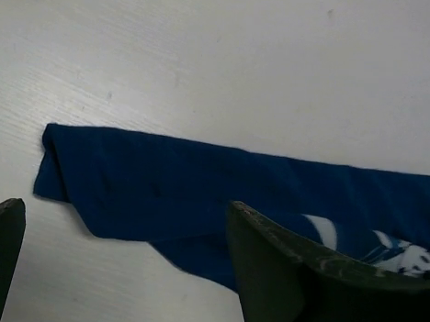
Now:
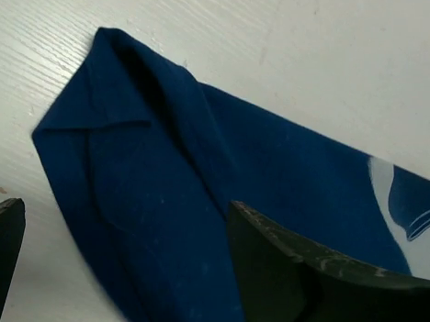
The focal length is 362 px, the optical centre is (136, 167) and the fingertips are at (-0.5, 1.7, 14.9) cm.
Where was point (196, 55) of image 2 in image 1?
[119, 86]
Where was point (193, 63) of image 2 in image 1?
[117, 93]
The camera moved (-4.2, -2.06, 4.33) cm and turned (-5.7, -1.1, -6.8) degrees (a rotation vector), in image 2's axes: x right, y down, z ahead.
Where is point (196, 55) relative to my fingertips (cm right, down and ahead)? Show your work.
In image 1: (119, 86)
Lens distortion: small
Corrected for the turn = (119, 86) rotated by (5.7, 1.1, 6.8) degrees = (138, 46)
Parallax in x = 138 - 196 = -58 px
Pixels from centre = 138 - 136 = 2 px
Depth = (focal length * move right - pixels from centre * move ahead) / parallax = (362 * (-4.2) - 2 * 4.33) / (-58) = (-1520.4 - 8.66) / (-58) = -1529.06 / (-58) = 26.4 cm
Right of the camera = (x - centre x) * depth / focal length = (196 - 136) * 26.4 / 362 = 4.4 cm
Down from the camera = (y - centre y) * depth / focal length = (55 - 167) * 26.4 / 362 = -8.2 cm
Offset = (right, down, depth) - fingertips = (4.4, -8.2, 26.4) - (-0.5, 1.7, 14.9) = (4.9, -9.9, 11.5) cm
Between the fingers? no
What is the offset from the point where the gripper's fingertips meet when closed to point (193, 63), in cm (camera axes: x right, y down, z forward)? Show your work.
In image 1: (117, 93)
Lens distortion: small
Corrected for the turn = (117, 93) rotated by (5.7, 1.1, 6.8) degrees = (135, 53)
Parallax in x = 135 - 193 = -58 px
Pixels from centre = 135 - 136 = -1 px
Depth = (focal length * move right - pixels from centre * move ahead) / parallax = (362 * (-4.2) - (-1) * 4.33) / (-58) = (-1520.4 - (-4.33)) / (-58) = -1516.07 / (-58) = 26.1 cm
Right of the camera = (x - centre x) * depth / focal length = (193 - 136) * 26.1 / 362 = 4.1 cm
Down from the camera = (y - centre y) * depth / focal length = (63 - 167) * 26.1 / 362 = -7.5 cm
Offset = (right, down, depth) - fingertips = (4.1, -7.5, 26.1) - (-0.5, 1.7, 14.9) = (4.6, -9.2, 11.2) cm
Between the fingers? no
